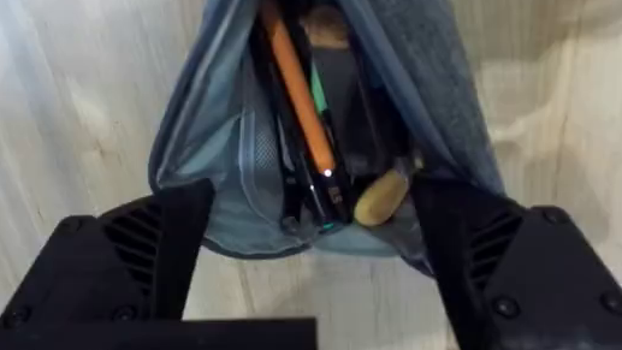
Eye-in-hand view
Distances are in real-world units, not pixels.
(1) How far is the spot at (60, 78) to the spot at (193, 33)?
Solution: 92 mm.
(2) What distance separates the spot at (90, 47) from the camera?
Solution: 256 mm.
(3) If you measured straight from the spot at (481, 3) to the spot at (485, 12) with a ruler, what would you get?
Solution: 5 mm.
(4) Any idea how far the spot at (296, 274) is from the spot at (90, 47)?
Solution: 191 mm.
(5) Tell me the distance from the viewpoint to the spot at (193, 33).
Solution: 244 mm.
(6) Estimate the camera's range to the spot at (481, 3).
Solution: 217 mm.
